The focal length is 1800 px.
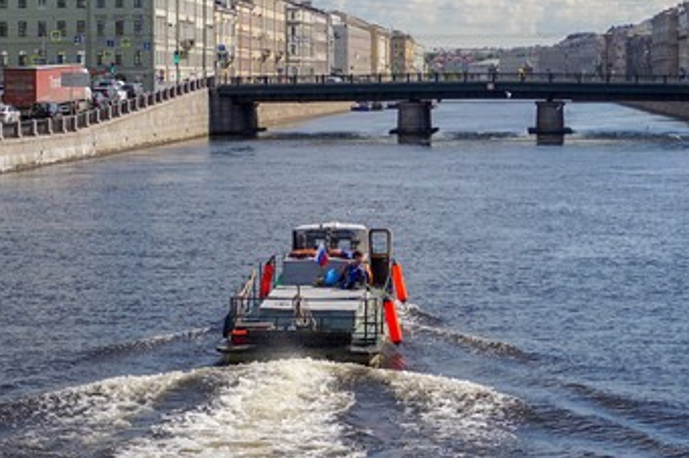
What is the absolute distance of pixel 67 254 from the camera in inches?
1624

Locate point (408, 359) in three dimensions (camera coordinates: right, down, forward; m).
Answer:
(0.93, 1.90, 26.27)

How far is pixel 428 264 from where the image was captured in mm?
39298

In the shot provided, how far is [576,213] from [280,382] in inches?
1242

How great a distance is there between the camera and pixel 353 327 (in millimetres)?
24613

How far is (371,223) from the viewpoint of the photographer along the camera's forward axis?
163 ft

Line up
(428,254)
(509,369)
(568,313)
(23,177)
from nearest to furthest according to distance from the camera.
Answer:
(509,369) < (568,313) < (428,254) < (23,177)

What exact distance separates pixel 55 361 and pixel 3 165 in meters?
46.1

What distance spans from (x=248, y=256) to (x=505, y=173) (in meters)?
36.6

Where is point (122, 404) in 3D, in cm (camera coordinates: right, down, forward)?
(-268, 212, 2216)

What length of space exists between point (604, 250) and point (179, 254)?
394 inches

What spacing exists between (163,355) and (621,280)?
503 inches

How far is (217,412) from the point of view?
2139 cm

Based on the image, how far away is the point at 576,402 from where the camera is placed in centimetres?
2292

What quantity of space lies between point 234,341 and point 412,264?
15197 millimetres

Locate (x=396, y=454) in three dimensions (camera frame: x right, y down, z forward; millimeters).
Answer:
(567, 2458, 19665)

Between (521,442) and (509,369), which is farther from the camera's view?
(509,369)

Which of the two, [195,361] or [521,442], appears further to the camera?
[195,361]

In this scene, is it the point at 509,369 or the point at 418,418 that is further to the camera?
the point at 509,369

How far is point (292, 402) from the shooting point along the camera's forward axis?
22091 mm

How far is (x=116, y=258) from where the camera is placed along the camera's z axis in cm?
4048

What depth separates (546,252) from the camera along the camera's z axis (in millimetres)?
41998

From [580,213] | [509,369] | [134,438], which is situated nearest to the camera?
[134,438]
